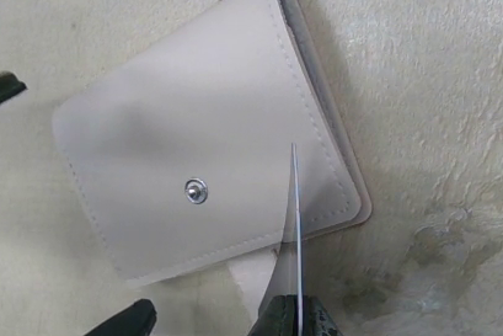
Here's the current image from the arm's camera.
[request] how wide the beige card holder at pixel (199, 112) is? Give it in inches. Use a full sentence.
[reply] In reality, the beige card holder at pixel (199, 112) is 2.9 in wide.
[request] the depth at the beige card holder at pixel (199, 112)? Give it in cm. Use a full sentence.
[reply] The camera is separated from the beige card holder at pixel (199, 112) by 16.9 cm.
